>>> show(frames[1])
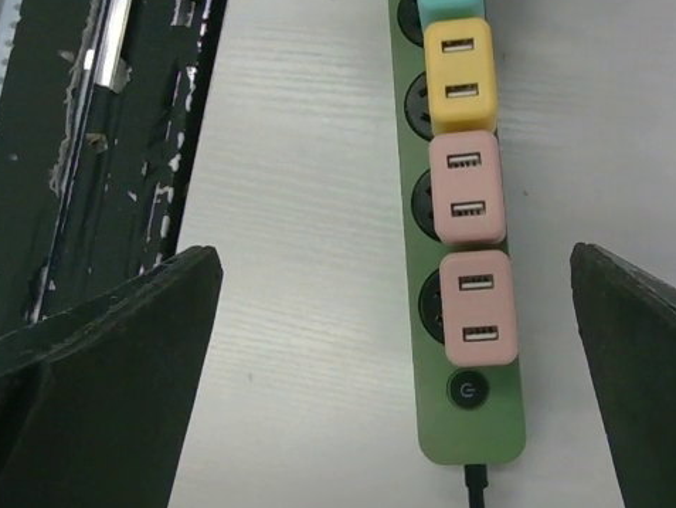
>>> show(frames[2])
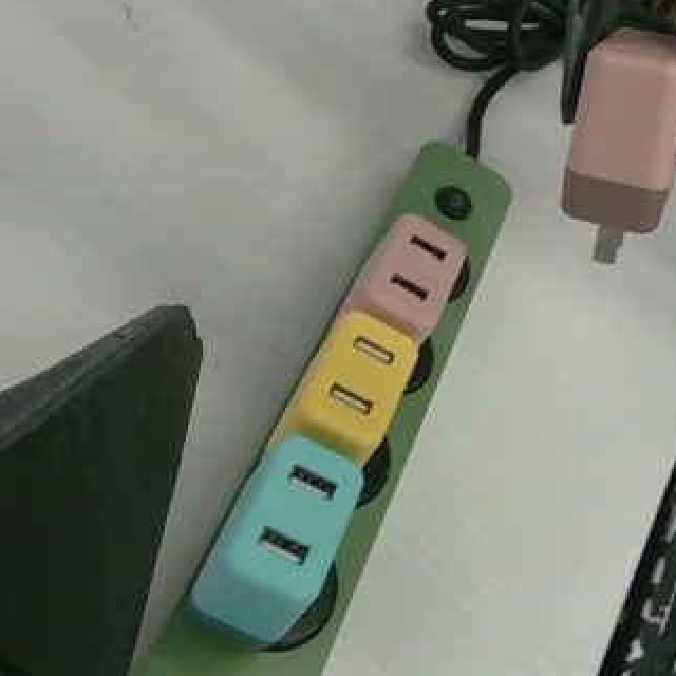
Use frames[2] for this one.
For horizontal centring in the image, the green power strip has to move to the right.
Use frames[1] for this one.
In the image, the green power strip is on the right.
